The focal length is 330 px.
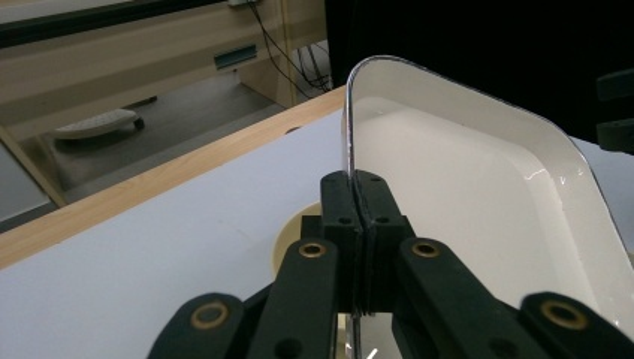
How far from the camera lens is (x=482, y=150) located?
22.9cm

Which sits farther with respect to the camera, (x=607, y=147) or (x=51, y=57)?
(x=51, y=57)

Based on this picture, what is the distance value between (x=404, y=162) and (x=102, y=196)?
430mm

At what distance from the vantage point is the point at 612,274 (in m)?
0.19

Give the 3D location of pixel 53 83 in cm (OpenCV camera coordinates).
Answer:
(-90.4, -33.0, 109.9)

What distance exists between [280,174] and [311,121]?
174 mm

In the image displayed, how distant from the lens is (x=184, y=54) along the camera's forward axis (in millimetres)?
1325

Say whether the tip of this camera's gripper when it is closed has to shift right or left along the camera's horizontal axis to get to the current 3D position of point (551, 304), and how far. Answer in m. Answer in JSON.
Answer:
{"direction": "right", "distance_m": 0.032}

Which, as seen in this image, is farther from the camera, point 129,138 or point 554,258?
point 129,138

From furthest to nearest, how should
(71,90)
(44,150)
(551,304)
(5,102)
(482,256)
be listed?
(44,150)
(71,90)
(5,102)
(482,256)
(551,304)

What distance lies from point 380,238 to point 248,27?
1.55m

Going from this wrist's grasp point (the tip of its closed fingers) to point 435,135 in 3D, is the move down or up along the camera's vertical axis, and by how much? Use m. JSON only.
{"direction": "up", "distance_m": 0.038}

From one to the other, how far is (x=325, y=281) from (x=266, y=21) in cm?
161.4

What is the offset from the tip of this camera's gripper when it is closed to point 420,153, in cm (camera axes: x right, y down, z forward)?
(5.6, -2.4, 9.4)

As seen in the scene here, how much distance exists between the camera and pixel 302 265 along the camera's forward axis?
6.6 centimetres

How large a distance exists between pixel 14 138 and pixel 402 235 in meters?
1.47

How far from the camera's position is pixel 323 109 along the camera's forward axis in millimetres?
599

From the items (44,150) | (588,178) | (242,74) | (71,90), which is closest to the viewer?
(588,178)

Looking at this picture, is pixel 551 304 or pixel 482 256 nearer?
pixel 551 304

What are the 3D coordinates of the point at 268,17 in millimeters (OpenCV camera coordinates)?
(-223, -738, 1469)

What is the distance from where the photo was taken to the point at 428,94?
22.0 cm

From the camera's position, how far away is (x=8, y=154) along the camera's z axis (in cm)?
108.0

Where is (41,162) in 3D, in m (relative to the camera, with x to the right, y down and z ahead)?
(-1.097, -0.069, 1.277)

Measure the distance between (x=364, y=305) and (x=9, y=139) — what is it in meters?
1.44

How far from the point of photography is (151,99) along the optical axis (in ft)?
6.44

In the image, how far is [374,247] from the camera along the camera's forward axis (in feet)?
0.25

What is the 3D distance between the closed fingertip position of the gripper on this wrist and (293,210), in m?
0.27
